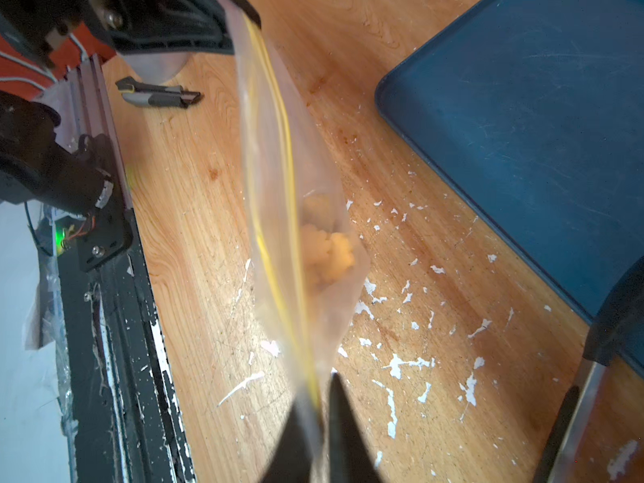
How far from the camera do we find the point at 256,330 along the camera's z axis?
10.40 inches

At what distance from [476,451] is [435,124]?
0.265 m

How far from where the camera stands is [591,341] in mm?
180

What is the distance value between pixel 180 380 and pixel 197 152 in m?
0.252

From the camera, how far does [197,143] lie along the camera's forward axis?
1.176ft

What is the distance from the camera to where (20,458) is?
284 mm

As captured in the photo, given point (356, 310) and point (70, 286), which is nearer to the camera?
point (356, 310)

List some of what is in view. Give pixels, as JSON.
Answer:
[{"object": "cookies", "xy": [325, 250]}]

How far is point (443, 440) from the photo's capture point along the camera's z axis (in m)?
0.205

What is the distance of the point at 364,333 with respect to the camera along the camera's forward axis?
23.9 centimetres

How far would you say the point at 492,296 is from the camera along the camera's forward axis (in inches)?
8.81

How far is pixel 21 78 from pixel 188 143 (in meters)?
0.412

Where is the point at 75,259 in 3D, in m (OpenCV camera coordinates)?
(-0.318, 0.021, 0.348)

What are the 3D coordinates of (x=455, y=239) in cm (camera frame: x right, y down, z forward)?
(12.0, -0.2, 24.3)

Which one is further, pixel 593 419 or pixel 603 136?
pixel 603 136

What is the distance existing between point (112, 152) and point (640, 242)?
0.594 metres

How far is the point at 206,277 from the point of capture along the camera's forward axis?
11.60 inches

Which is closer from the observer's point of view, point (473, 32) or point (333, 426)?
point (333, 426)
